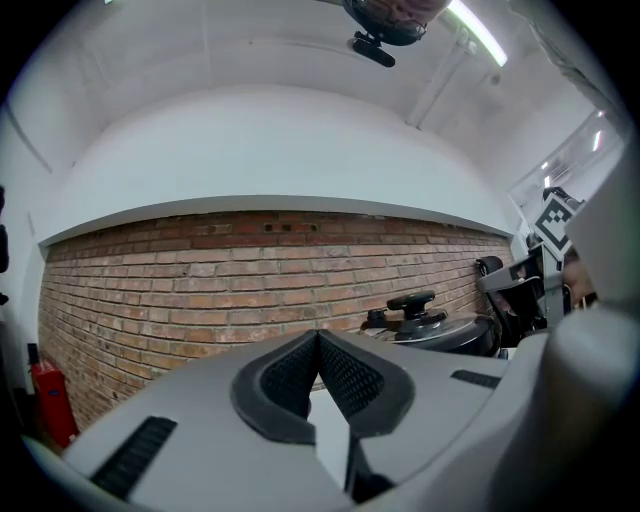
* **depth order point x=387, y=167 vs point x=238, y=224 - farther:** point x=387, y=167
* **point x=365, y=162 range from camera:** 68.1 centimetres
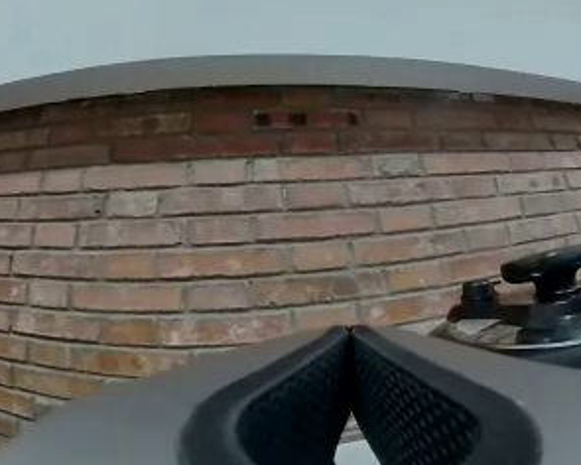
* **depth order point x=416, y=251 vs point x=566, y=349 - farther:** point x=416, y=251
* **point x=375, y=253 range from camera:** 55.0 centimetres
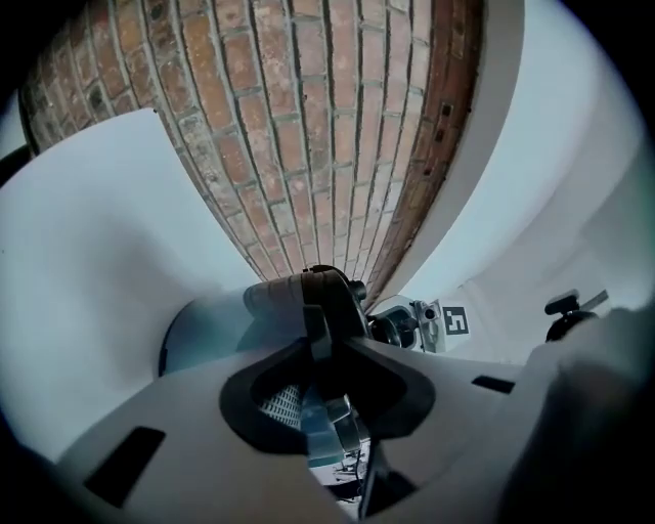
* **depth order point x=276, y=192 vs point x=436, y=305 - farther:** point x=276, y=192
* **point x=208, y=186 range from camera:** 27.8 centimetres
